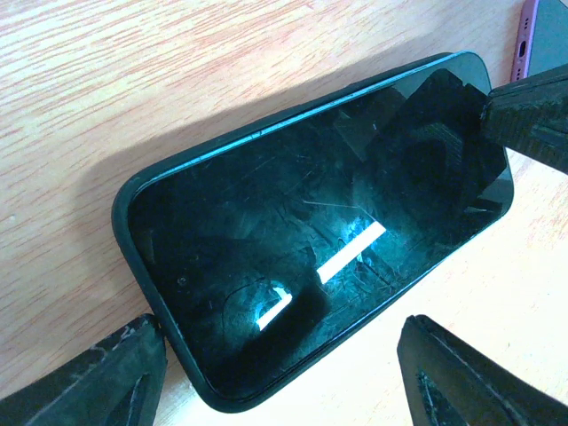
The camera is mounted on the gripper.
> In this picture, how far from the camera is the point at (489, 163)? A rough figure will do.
I'd say 0.15 m.
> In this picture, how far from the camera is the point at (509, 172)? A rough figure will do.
It's 0.15 m away.
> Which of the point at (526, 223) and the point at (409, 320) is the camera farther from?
Farther: the point at (526, 223)
